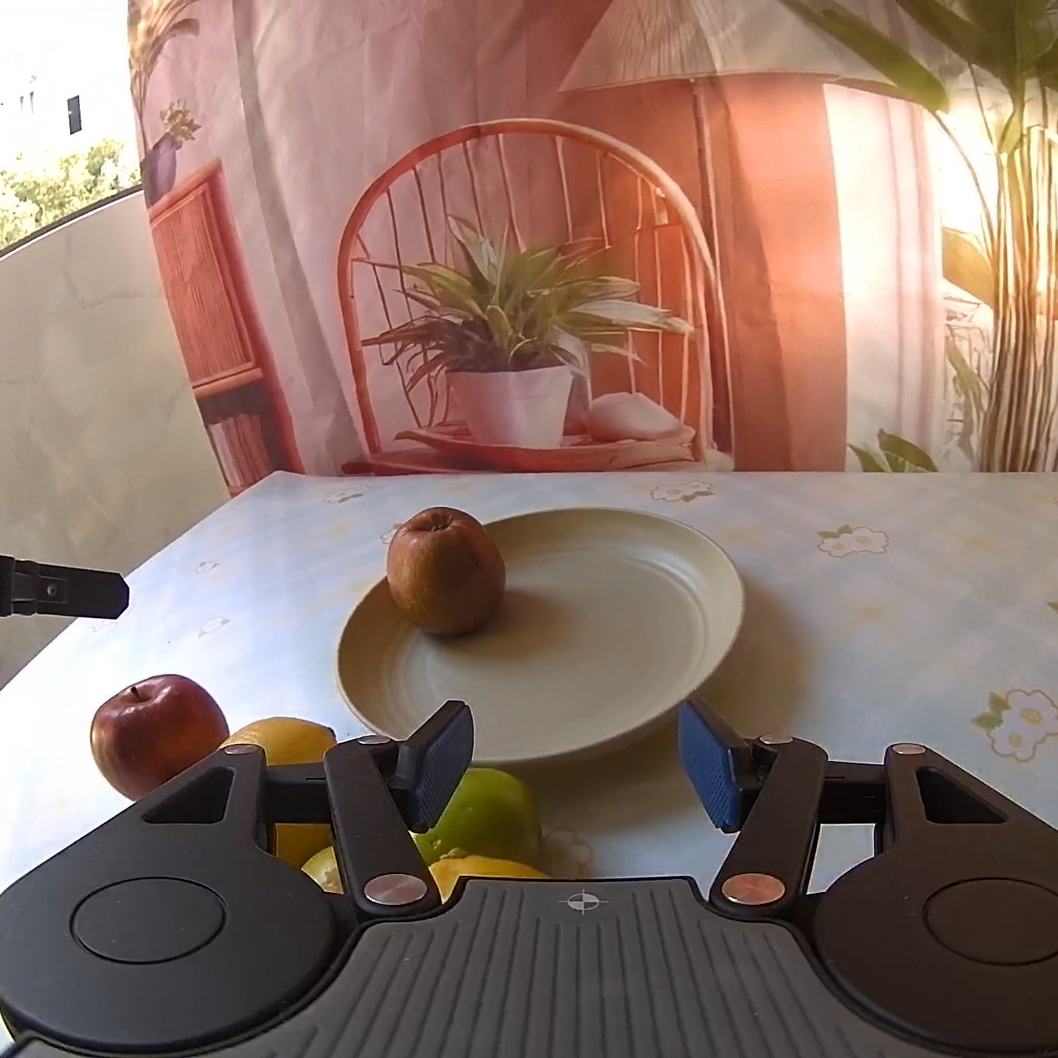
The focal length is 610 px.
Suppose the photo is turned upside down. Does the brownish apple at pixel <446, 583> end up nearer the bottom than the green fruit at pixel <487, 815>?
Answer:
yes
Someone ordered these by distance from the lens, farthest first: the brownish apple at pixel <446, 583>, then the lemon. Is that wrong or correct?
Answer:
correct
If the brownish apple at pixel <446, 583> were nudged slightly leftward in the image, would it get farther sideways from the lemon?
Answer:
no
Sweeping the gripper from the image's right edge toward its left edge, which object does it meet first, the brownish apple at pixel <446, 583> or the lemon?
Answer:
the brownish apple
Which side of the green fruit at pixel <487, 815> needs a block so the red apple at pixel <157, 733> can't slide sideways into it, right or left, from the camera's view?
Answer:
left
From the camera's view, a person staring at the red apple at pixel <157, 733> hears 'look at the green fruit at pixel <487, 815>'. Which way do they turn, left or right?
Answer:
right
